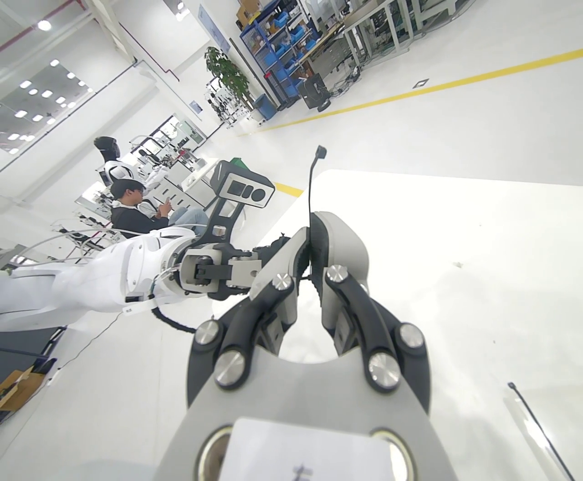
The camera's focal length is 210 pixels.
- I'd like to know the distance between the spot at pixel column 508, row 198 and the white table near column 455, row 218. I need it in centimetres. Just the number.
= 7.8
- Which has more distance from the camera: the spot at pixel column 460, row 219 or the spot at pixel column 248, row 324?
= spot at pixel column 460, row 219
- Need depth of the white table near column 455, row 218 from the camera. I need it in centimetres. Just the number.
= 36.1
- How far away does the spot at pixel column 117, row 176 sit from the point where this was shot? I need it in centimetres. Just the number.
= 200.5
